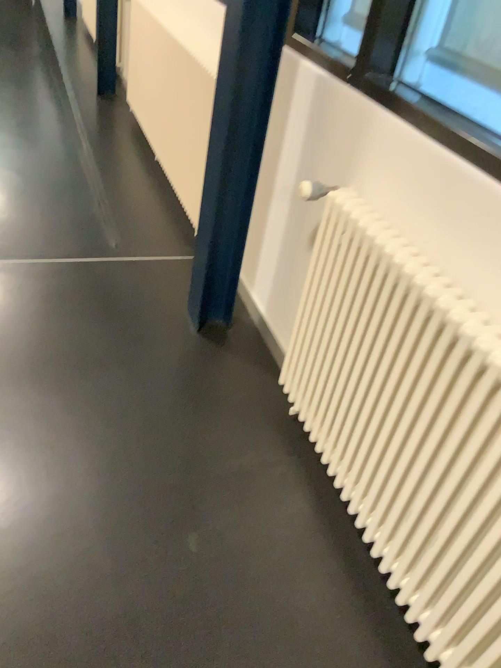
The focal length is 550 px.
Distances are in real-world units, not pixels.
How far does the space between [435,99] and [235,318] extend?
1.22 m

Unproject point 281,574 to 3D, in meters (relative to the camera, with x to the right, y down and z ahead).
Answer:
(0.09, 0.68, 1.52)

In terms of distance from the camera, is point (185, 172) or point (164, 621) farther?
point (185, 172)

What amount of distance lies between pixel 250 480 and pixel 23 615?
72 cm

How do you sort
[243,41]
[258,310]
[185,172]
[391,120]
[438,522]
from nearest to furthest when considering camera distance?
1. [438,522]
2. [391,120]
3. [243,41]
4. [258,310]
5. [185,172]

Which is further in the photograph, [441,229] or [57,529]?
[57,529]

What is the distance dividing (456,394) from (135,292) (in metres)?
1.64

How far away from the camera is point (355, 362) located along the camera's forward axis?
1557 mm

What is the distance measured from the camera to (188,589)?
1438mm

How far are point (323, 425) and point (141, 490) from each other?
23.6 inches

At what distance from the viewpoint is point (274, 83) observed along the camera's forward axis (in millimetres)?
2049

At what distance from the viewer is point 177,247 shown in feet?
9.28

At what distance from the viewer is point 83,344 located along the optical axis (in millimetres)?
2139

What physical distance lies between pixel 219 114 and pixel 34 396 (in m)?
1.16

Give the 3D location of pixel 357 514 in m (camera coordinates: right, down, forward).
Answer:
(0.32, 0.55, 1.63)

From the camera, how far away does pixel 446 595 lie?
127 cm

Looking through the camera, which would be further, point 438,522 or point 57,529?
point 57,529

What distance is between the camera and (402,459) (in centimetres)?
138

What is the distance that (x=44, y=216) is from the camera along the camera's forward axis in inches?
116

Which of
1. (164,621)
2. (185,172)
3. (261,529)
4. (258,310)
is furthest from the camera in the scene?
(185,172)

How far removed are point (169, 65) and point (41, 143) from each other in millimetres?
1232

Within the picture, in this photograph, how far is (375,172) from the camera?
1.58 m

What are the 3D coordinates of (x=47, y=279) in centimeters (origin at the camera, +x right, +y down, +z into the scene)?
(-90, -21, 245)
